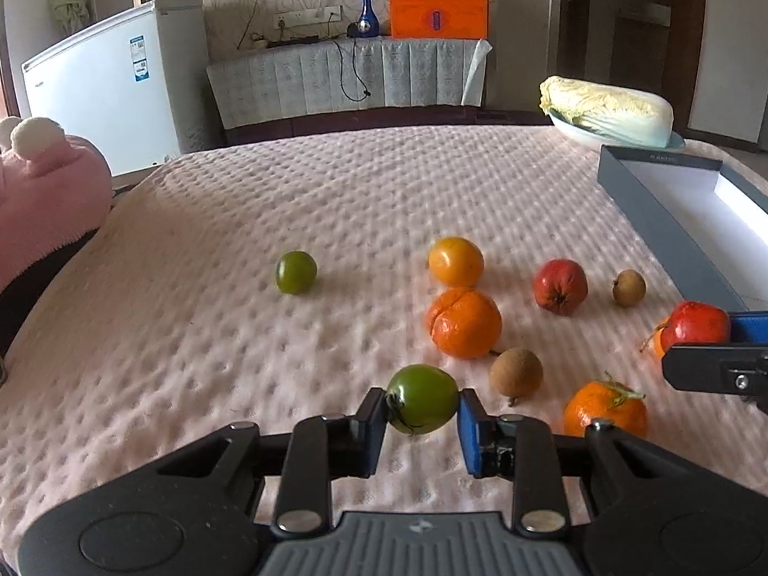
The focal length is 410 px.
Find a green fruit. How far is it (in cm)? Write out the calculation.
Location: (422, 399)
Opposite edges: (419, 364), (425, 434)
Size in the image = √((425 - 419)² + (434 - 364)²) = 70 px
Real size ≈ 2.7 cm
Distance from the camera = focal length · real size / size in the image = 410 · 2.7 / 70 = 15.8 cm
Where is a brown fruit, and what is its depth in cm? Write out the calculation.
Location: (515, 372)
Opposite edges: (497, 394), (535, 356)
Size in the image = √((535 - 497)² + (394 - 356)²) = 54 px
Real size ≈ 2.7 cm
Distance from the camera = focal length · real size / size in the image = 410 · 2.7 / 54 = 20.5 cm
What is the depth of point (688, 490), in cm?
5.8
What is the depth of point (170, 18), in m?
1.165
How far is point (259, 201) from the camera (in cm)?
38.1
